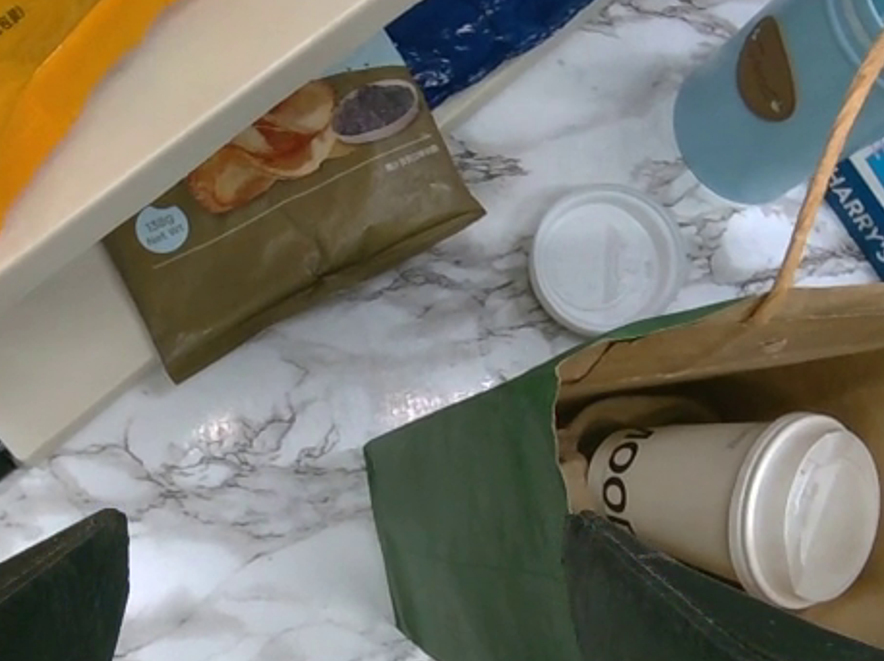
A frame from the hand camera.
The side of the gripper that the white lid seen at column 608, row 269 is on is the right.
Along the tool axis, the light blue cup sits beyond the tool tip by 31.9 cm.
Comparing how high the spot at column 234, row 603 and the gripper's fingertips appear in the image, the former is lower.
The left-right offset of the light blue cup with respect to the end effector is 23.2 cm right.
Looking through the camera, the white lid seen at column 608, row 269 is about 46.6 cm away.
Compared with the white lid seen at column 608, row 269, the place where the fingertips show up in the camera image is lower.
